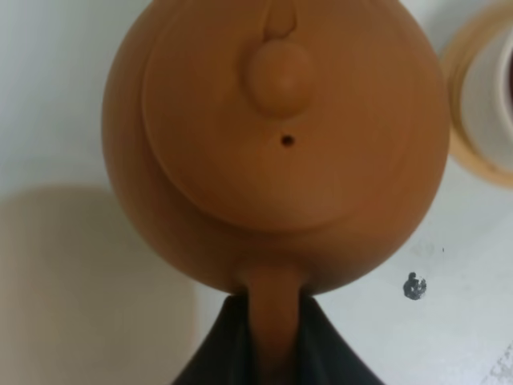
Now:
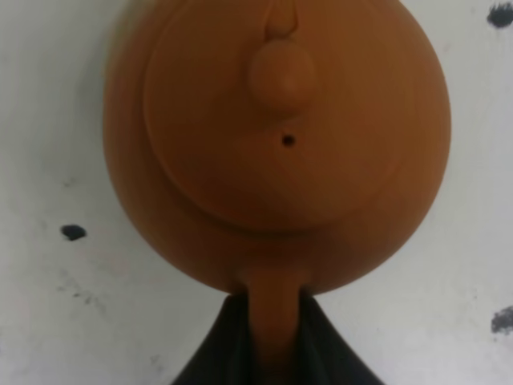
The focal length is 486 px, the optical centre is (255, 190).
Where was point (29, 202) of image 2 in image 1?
out of view
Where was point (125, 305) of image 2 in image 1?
out of view
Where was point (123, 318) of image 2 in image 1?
out of view
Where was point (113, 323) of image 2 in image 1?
out of view
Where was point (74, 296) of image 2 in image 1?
out of view
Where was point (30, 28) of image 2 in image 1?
out of view
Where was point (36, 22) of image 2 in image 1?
out of view
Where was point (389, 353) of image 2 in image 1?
out of view
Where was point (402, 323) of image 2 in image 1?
out of view
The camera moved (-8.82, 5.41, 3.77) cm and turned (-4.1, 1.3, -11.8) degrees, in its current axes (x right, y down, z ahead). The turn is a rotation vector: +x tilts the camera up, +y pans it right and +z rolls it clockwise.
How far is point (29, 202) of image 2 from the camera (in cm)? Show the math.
In image 1: out of view, so can't triangulate
Estimated depth: about 19.6 cm
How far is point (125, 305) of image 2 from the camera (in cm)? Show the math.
In image 1: out of view, so can't triangulate
Estimated depth: about 19.3 cm
